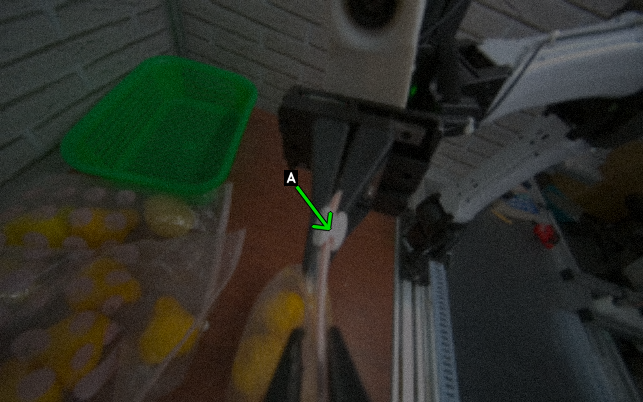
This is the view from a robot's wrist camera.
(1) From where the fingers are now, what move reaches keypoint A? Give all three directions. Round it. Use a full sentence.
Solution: The move that takes the tool tip to keypoint A, in its own frame, is 1 centimeter to the right, 3 centimeters up and 2 centimeters forward.
